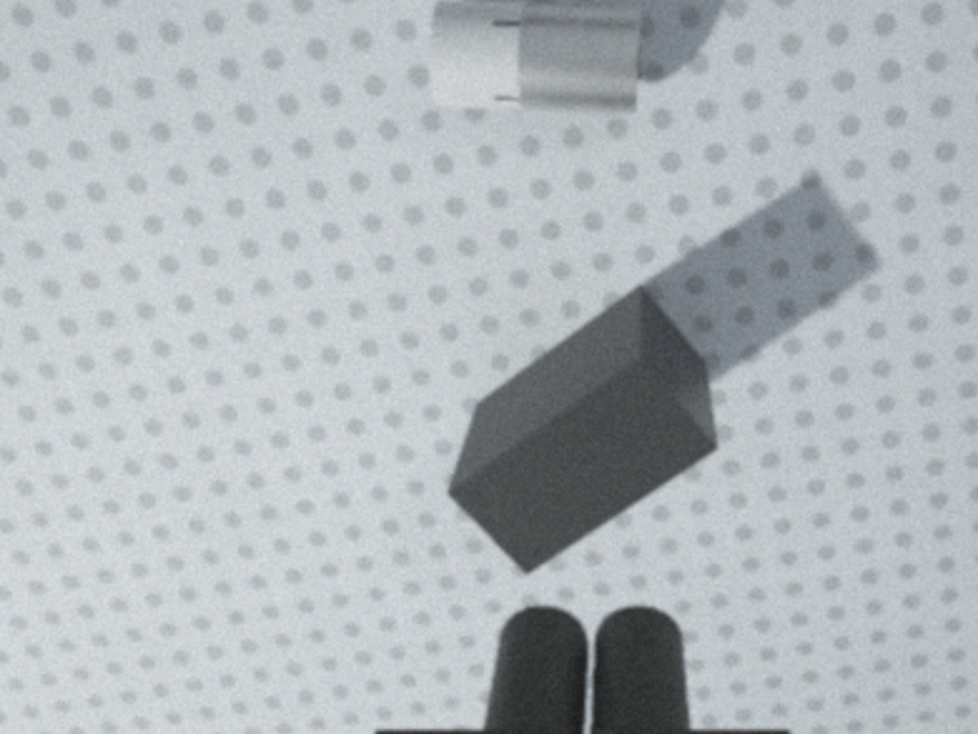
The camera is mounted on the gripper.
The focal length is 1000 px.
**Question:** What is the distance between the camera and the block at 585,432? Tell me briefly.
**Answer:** That's 0.247 meters.

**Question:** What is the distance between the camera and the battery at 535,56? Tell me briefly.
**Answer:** That's 0.238 meters.

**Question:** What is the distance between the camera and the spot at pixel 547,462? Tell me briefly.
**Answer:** That's 0.251 meters.

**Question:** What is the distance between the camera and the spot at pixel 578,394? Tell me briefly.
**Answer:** That's 0.248 meters.

